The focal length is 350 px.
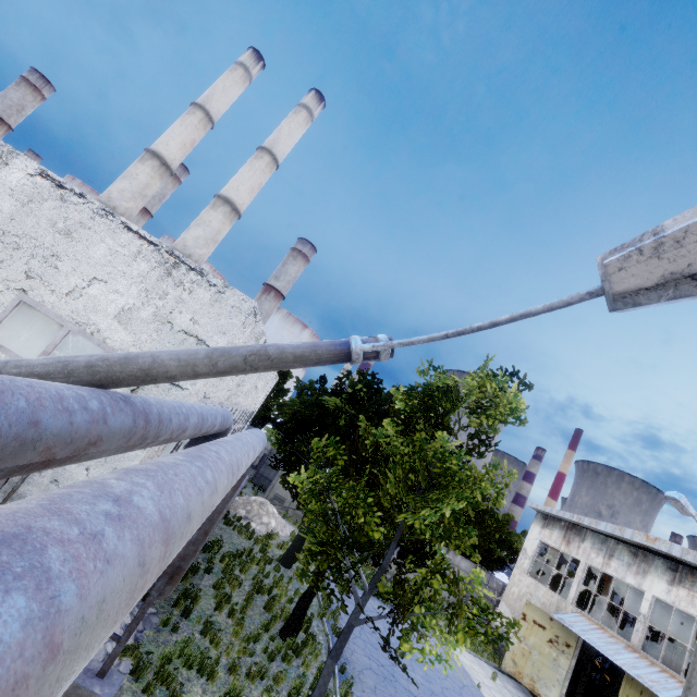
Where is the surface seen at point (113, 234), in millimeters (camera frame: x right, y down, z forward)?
(-5877, -2850, 8727)

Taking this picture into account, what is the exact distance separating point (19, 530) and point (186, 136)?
3752 cm

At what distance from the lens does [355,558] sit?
7258 mm

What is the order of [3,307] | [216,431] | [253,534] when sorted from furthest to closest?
[253,534] > [3,307] > [216,431]

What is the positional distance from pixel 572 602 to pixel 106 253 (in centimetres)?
2899

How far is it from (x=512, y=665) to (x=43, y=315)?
31011 mm

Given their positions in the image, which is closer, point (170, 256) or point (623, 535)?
point (170, 256)

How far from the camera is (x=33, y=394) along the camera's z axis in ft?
6.33

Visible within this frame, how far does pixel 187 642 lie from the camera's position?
8250 millimetres

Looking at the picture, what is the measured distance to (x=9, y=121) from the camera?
79.4 metres

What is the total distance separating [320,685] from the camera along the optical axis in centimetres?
730

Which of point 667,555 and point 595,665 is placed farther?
point 595,665

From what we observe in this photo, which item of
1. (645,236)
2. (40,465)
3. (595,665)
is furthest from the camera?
(595,665)

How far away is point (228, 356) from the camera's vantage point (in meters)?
3.14

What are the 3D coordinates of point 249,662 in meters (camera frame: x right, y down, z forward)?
(-2.66, 8.49, 9.41)

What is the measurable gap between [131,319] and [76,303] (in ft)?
4.20

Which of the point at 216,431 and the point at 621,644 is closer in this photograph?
the point at 216,431

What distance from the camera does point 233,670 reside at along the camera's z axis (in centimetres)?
863

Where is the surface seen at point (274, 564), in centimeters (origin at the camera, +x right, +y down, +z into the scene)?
(-342, 1007, 1623)

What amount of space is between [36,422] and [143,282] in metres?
7.80

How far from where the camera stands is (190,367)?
10.1 ft

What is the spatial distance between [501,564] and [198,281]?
38.2 metres

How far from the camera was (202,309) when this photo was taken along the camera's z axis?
873 cm
